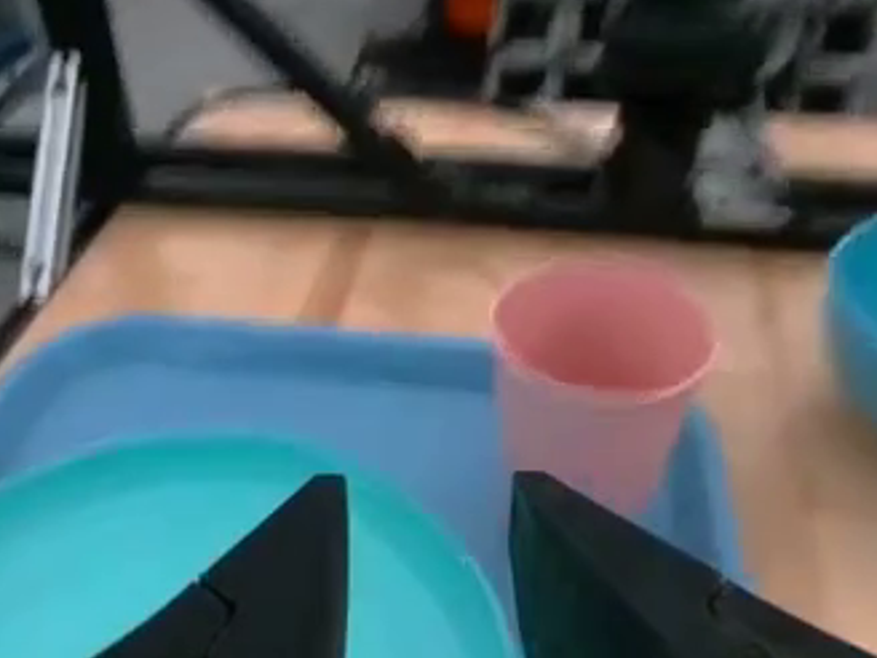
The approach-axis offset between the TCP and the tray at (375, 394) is 12.6 inches.
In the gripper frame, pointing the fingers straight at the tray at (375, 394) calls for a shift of 0.2 inches to the right and 4.8 inches down.
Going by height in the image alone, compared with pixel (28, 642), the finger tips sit higher.
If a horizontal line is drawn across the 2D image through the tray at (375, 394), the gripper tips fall below it.
